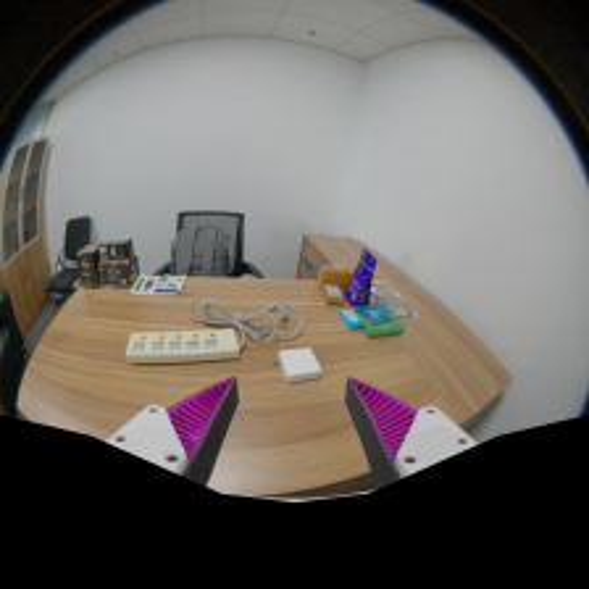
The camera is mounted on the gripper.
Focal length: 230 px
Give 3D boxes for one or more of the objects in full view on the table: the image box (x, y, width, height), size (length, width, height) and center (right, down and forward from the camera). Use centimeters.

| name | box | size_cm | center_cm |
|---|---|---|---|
| white power strip | [126, 329, 113, 34] | [26.3, 7.6, 3.7] | [-25.4, 12.4, 46.4] |
| white square adapter | [279, 347, 42, 34] | [7.8, 7.8, 2.8] | [0.7, 15.9, 49.4] |

